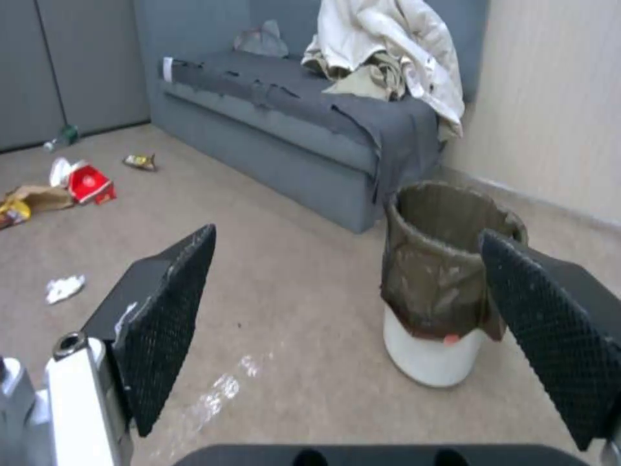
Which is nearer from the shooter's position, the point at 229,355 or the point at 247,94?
the point at 229,355

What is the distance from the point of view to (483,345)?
2.347 ft

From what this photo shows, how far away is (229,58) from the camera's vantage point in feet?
5.002

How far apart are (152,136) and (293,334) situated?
1314 mm

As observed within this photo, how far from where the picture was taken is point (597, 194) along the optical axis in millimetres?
1197

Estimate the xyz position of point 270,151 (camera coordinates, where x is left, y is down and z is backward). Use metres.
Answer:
(0.147, -0.239, -1.184)

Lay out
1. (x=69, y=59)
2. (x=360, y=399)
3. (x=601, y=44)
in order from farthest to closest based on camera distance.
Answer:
1. (x=69, y=59)
2. (x=601, y=44)
3. (x=360, y=399)

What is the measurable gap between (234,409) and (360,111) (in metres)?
0.703

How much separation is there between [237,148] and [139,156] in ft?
1.437

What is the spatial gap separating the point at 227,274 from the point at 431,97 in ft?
2.782

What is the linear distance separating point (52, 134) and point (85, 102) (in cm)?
18.3

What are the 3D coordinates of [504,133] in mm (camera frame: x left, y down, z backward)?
(-821, -331, -1328)

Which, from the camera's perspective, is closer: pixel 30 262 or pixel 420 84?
pixel 30 262

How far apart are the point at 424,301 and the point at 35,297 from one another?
0.855 metres

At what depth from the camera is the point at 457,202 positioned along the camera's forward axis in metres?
0.683

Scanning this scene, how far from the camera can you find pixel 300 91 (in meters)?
1.084

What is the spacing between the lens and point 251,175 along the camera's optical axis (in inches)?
51.36

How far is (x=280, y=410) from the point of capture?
566mm

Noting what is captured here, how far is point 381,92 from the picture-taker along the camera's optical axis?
1.100 metres

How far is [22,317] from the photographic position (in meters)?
0.681

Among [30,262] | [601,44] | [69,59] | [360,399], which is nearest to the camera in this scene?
[360,399]

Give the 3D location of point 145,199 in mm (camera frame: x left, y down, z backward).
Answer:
(590, -102, -1126)
